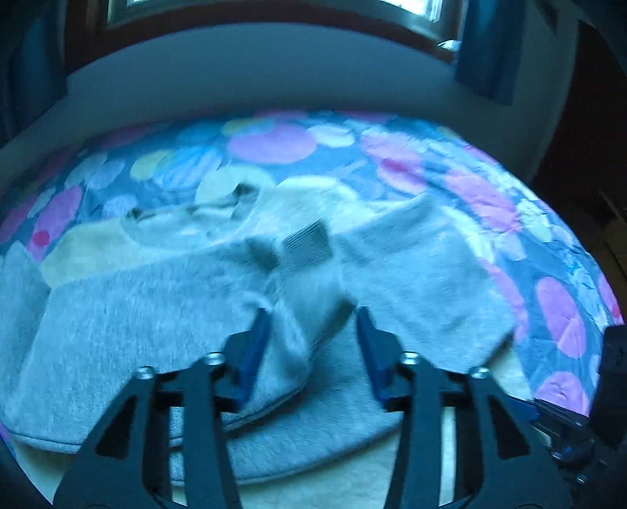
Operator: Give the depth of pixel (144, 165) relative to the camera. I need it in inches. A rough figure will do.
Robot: 12 inches
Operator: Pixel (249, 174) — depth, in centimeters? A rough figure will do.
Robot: 31 centimeters
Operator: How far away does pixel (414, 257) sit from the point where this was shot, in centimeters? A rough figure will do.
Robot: 21 centimeters
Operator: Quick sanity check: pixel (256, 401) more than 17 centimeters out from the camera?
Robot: No
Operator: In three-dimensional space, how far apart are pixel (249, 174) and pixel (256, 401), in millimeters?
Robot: 274 millimeters
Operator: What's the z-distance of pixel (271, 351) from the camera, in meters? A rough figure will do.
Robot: 0.14 meters
